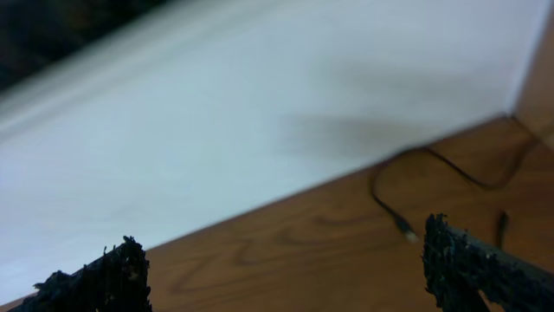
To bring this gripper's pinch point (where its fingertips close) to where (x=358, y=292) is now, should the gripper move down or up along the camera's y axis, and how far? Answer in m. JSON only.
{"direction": "down", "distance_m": 0.178}

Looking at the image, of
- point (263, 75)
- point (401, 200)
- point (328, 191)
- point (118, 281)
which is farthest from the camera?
point (328, 191)

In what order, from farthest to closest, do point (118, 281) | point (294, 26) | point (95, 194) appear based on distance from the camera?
point (95, 194), point (294, 26), point (118, 281)

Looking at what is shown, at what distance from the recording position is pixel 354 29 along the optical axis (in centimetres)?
33.0

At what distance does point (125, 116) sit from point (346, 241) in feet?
1.293

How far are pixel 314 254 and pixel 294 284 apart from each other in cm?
6.0

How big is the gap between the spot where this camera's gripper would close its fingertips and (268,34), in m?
0.278

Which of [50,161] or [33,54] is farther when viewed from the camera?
[50,161]

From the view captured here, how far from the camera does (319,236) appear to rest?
1.660ft

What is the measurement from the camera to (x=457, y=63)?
0.396m

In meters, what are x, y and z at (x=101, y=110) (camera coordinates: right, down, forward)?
(-0.216, -0.055, 0.348)

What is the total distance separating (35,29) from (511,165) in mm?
698

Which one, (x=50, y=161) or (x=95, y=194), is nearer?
(x=50, y=161)

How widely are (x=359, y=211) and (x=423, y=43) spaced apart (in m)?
0.290

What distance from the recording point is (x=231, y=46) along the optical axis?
0.319 meters

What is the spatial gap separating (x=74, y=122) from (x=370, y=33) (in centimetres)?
38.4

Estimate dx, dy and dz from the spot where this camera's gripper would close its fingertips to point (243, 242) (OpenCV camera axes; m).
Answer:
(-0.060, 0.137, 0.458)

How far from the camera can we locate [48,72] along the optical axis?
33.4 centimetres

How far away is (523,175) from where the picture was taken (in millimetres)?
446

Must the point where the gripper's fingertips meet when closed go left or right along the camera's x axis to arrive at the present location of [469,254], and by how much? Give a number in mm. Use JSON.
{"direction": "right", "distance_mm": 50}

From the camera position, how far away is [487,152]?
48.7 cm

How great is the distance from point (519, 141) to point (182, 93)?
21.87 inches

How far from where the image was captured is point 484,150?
1.610 ft

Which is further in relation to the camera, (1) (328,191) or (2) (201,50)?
(1) (328,191)

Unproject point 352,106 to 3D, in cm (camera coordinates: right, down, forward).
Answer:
(11.7, -7.3, 42.0)

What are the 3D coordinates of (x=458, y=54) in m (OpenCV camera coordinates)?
(0.254, -0.139, 0.385)

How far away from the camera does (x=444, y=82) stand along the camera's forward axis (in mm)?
419
